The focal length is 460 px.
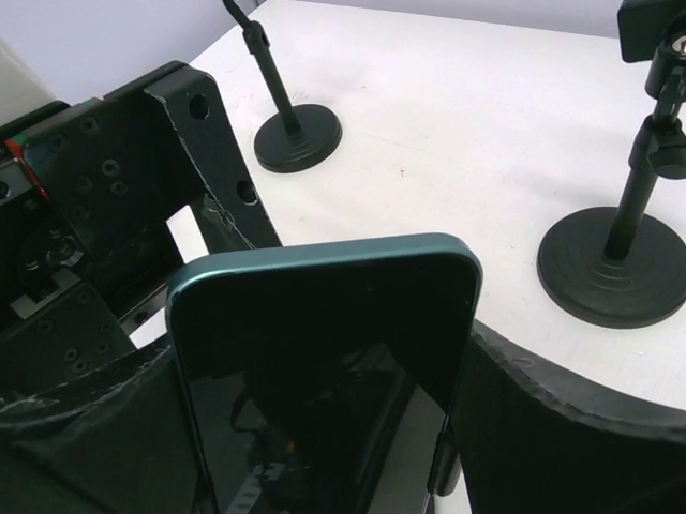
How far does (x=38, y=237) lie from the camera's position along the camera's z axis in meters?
0.150

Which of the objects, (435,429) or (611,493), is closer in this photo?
(611,493)

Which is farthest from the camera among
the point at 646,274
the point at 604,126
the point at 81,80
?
the point at 81,80

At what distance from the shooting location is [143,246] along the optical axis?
0.592 ft

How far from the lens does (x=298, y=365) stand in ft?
0.365

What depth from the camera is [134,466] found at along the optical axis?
3.30 inches

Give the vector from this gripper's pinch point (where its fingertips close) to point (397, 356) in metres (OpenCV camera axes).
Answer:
(0.016, 0.006, -0.033)

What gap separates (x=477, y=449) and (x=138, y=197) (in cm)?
13.3

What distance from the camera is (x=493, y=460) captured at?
0.106 metres

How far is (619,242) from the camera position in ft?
1.148

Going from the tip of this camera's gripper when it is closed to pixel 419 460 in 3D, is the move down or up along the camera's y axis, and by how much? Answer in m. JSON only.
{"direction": "down", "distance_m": 0.044}

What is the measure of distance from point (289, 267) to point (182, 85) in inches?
3.29

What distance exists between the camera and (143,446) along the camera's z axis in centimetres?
8.7

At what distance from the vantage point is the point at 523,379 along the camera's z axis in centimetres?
9.1

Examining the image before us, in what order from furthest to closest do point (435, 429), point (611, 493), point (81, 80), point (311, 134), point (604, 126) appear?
point (81, 80) → point (311, 134) → point (604, 126) → point (435, 429) → point (611, 493)

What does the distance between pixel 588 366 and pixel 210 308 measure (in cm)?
32.7

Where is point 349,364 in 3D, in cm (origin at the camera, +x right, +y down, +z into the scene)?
(0.2, 2.7, 11.5)

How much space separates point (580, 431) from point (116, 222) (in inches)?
5.82

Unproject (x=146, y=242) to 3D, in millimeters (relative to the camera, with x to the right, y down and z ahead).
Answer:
(-77, -6, 180)

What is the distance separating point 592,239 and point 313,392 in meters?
0.345

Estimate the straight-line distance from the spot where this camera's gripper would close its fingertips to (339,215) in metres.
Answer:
0.348

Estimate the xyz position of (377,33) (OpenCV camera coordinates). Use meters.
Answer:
(0.052, -0.333, 0.689)

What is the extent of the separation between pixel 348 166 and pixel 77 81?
0.483 metres

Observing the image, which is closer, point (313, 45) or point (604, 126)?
point (604, 126)

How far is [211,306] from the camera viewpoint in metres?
0.097

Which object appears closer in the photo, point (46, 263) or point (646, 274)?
point (46, 263)

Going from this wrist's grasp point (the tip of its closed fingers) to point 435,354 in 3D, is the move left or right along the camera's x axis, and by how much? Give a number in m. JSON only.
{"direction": "right", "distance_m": 0.026}
